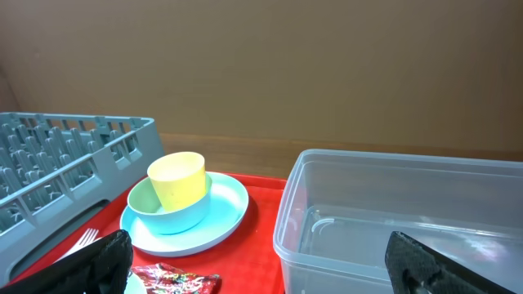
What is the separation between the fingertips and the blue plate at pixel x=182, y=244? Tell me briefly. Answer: Looks like 276mm.
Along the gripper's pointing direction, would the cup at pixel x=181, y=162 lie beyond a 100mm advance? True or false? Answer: true
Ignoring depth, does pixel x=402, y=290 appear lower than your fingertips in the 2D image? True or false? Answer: True.
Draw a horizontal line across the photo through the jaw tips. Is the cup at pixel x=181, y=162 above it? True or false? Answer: True.
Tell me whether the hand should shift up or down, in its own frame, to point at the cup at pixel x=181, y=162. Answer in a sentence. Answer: You'd move down.
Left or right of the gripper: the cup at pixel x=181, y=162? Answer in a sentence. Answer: It's left for the cup at pixel x=181, y=162.
